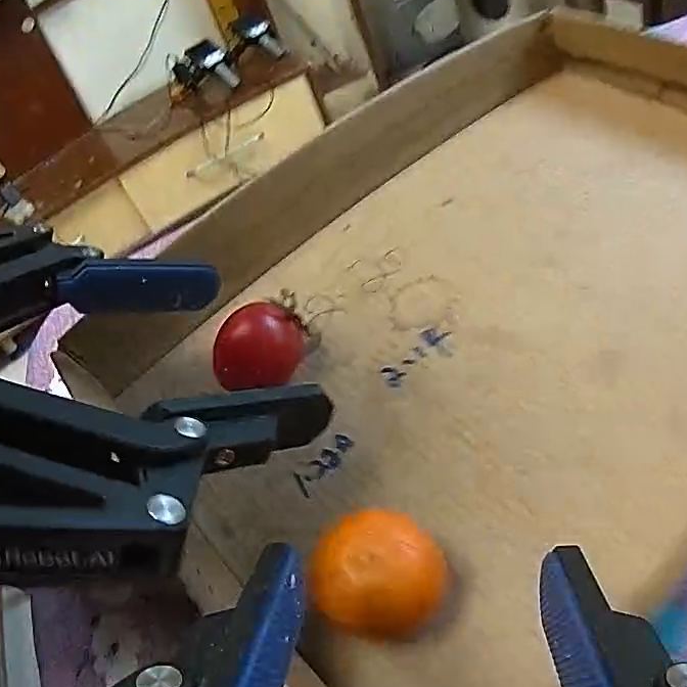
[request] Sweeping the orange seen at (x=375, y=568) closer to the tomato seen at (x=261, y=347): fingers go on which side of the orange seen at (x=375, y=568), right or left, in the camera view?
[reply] right
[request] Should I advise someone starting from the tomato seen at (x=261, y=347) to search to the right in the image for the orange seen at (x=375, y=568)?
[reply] yes
